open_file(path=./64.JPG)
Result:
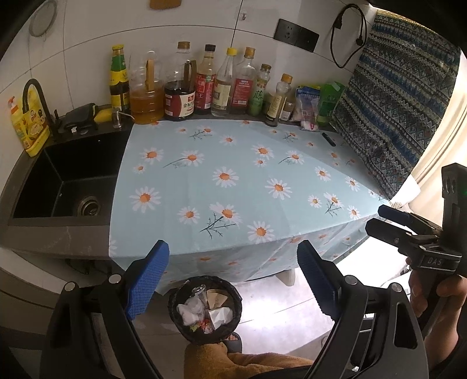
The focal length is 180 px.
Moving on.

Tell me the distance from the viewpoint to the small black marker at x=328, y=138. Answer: 64.5 centimeters.
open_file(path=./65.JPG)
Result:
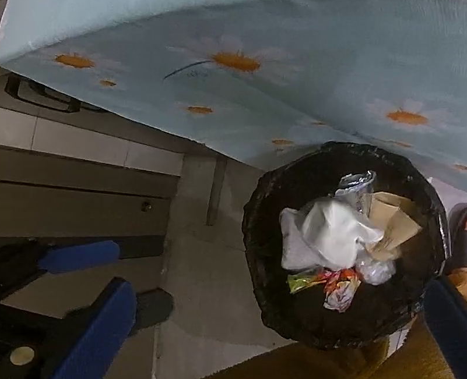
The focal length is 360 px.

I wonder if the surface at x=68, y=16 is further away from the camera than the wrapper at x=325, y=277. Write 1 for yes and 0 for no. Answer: 0
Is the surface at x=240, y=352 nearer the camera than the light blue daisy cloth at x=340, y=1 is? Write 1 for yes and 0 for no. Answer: 0
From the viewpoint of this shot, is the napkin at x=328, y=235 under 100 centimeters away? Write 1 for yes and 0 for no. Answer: 1
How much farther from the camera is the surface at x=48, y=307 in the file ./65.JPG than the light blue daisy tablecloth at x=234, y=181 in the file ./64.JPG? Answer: 39.5 centimeters.
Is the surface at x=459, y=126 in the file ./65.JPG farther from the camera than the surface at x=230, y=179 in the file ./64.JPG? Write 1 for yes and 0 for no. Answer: 0
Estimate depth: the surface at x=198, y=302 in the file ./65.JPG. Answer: 113.2 centimeters.
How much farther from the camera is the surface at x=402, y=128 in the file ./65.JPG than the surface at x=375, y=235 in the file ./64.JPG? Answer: 6.5 centimeters.
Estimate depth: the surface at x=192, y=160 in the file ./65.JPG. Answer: 118.1 centimeters.
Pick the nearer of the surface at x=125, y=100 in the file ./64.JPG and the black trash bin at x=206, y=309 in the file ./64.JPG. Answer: The surface at x=125, y=100 in the file ./64.JPG.
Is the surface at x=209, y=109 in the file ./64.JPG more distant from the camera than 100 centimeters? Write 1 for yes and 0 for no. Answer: 0
